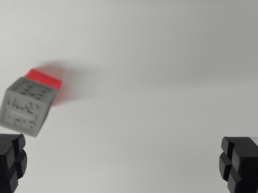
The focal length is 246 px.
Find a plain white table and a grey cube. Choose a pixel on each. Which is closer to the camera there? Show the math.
Plain white table: at (172, 56), depth ≈ 42.0 cm
Grey cube: at (25, 106), depth ≈ 32.6 cm
Depths: 32.6 < 42.0
Answer: grey cube
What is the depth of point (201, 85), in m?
0.438
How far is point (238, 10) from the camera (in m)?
0.399
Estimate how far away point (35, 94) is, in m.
0.343
